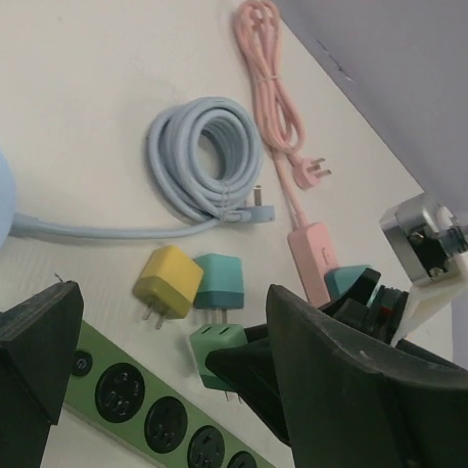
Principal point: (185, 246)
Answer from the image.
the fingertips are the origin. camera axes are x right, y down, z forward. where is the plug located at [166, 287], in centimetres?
(-1.0, 1.4, 14.6)
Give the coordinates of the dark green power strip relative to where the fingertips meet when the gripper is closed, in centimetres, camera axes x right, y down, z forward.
(-4.0, 7.7, 10.0)
